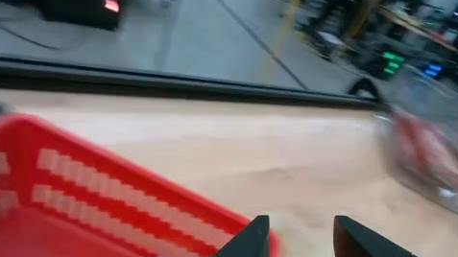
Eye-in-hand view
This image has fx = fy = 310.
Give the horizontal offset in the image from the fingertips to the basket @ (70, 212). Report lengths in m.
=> My estimate is 0.128 meters to the left.
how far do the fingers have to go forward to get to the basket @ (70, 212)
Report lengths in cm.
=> About 6.5 centimeters.
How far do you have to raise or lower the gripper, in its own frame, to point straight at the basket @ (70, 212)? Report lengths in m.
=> It's 0.028 meters down.
